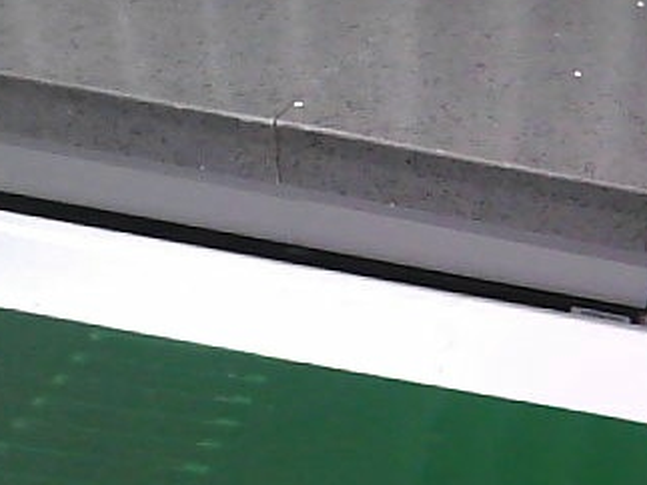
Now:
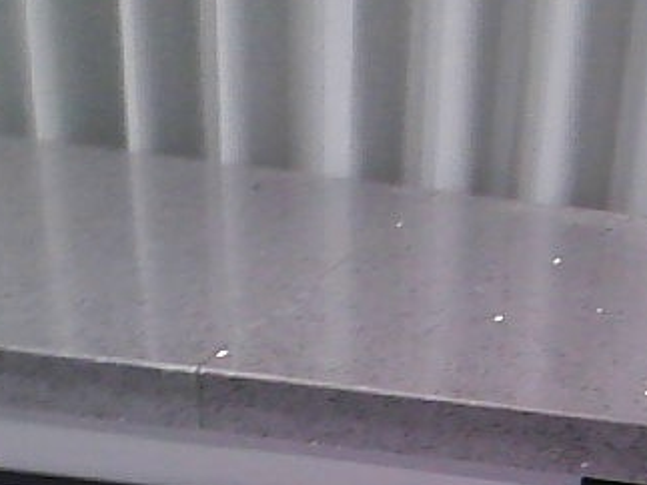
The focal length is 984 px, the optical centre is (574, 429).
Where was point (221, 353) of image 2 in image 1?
[297, 105]
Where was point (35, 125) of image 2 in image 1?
out of view
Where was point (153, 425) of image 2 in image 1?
[231, 177]
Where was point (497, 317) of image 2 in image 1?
[576, 72]
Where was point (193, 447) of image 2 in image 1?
[271, 202]
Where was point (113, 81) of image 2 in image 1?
out of view
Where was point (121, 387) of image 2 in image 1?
[199, 136]
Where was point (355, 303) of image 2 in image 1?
[429, 49]
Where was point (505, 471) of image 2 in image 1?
[580, 246]
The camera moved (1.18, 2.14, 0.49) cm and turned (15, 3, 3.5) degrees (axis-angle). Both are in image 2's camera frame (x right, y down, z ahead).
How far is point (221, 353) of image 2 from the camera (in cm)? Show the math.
In image 1: (297, 105)
Lens distortion: small
Without the rotation = (297, 105) rotated by (-15, -3, -3.5) degrees = (244, 389)
Parallax in y = 389 − 353 = 36 px
Pixels from centre = 389 − 429 = -40 px
Depth = (focal length × move down − pixels from centre × move ahead) / parallax = (984 × 2.14 − (-40) × 0.49) / 36 = (2105.76 − (-19.6)) / 36 = 2125.36 / 36 = 59.0 cm
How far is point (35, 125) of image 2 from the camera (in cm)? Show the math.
In image 1: out of view, so can't triangulate
Depth ≈ 109.5 cm
